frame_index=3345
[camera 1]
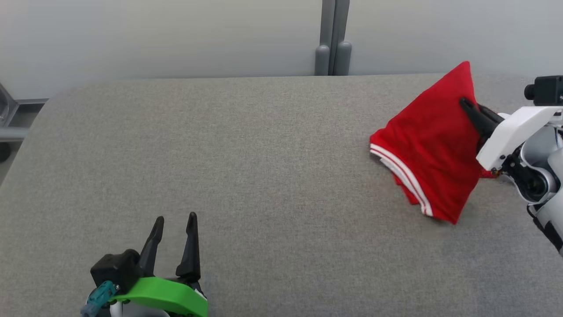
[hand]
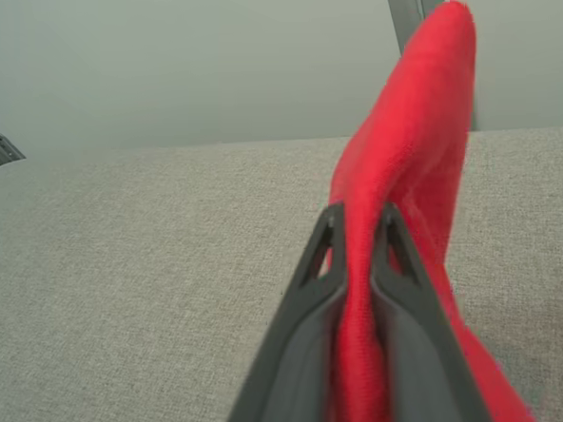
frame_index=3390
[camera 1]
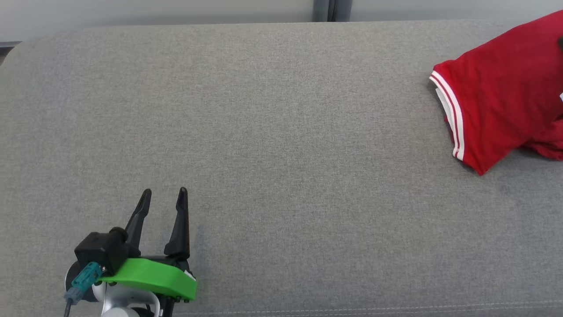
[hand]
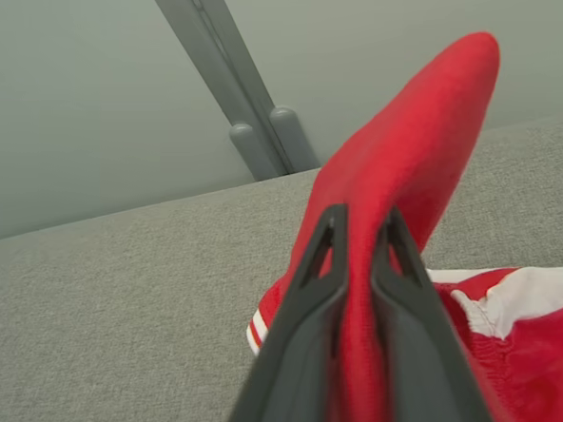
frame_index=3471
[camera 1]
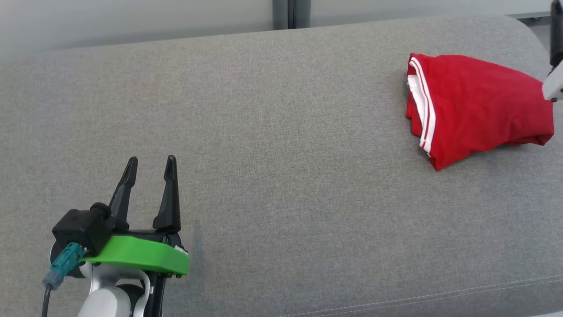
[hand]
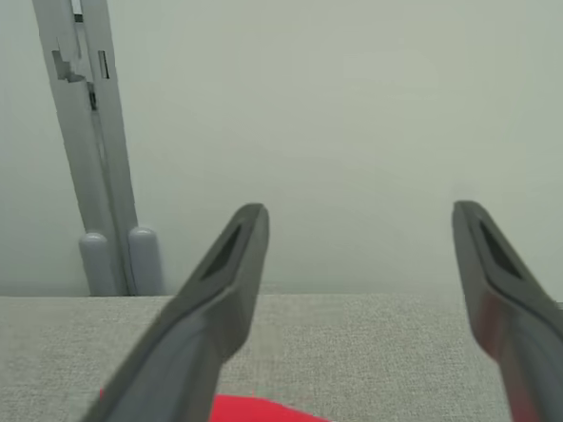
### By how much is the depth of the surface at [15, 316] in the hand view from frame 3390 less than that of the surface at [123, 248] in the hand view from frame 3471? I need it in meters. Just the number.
0.30

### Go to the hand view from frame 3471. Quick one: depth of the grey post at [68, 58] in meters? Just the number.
0.52

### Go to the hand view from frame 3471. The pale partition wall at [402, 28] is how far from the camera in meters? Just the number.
0.48

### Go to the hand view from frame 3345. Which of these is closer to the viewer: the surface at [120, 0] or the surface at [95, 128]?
surface at [120, 0]

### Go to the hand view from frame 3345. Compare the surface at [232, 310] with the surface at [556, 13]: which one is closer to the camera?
surface at [232, 310]

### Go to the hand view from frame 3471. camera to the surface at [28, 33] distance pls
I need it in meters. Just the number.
0.51

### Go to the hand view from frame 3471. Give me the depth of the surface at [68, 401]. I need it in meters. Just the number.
0.32

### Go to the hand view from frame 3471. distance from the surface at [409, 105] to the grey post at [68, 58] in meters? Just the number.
0.38

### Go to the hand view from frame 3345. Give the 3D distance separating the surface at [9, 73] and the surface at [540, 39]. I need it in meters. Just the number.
0.86

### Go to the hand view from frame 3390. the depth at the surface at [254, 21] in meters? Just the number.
0.52

